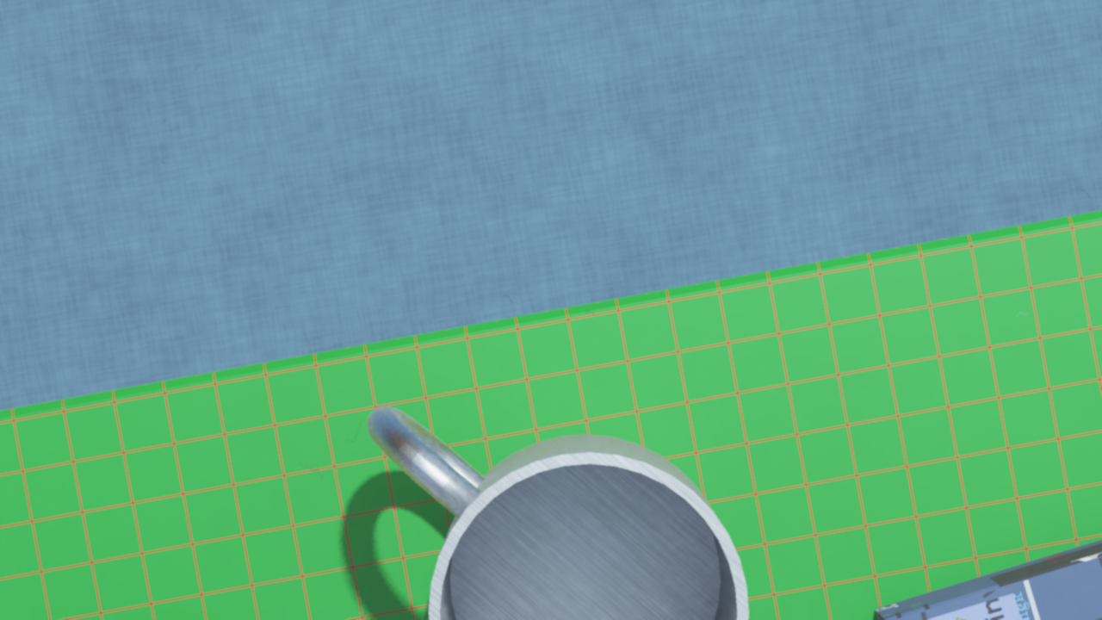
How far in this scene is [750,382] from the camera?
47.36 inches

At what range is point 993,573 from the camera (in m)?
1.201

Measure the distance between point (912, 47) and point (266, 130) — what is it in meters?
0.338

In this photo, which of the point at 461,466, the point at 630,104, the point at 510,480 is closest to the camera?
the point at 510,480

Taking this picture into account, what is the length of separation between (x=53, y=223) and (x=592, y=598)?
0.970 meters

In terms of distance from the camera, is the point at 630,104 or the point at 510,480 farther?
the point at 630,104

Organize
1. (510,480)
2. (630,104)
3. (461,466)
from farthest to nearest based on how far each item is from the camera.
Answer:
(630,104), (461,466), (510,480)

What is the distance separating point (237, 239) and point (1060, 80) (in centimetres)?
43.6

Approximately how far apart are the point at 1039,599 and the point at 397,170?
0.992 metres

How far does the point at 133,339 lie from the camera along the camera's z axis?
2.123 metres

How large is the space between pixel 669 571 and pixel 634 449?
0.055 meters

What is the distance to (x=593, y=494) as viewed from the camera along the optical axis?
1.199 metres

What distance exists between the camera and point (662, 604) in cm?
120.0

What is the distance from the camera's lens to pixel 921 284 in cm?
120.3

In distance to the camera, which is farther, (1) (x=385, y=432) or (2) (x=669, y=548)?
(2) (x=669, y=548)

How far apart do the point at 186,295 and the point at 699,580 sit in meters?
0.956

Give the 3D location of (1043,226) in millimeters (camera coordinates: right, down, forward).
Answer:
(145, -24, 1203)

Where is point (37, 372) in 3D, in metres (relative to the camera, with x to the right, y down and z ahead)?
(-0.267, 0.032, 2.123)

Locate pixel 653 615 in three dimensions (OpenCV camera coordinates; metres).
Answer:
(0.030, 0.090, 1.200)

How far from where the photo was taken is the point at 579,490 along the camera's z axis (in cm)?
119.9

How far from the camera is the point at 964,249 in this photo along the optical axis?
120.3 centimetres

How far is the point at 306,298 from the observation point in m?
2.122

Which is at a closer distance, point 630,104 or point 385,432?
point 385,432
